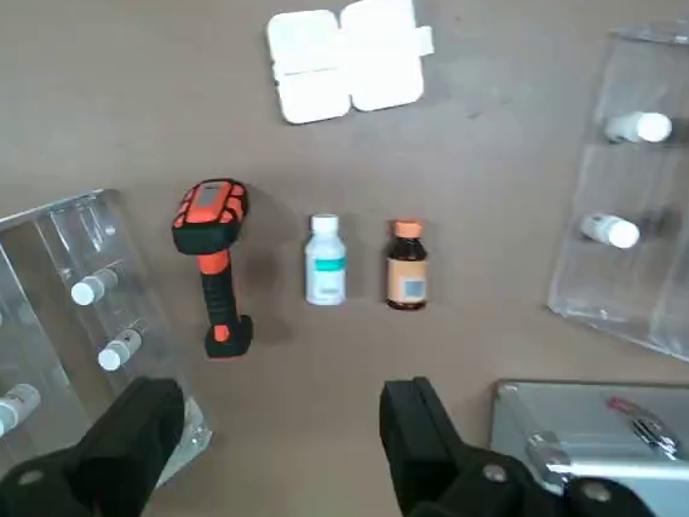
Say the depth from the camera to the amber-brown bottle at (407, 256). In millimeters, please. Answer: 514 mm
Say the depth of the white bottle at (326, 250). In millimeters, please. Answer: 516 mm
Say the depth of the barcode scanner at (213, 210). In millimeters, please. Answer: 478 mm
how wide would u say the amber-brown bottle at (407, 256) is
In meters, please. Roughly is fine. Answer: 0.04 m
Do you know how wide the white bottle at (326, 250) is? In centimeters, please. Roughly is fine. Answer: 4 cm
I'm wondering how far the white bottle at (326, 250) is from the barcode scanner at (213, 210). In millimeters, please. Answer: 129 mm
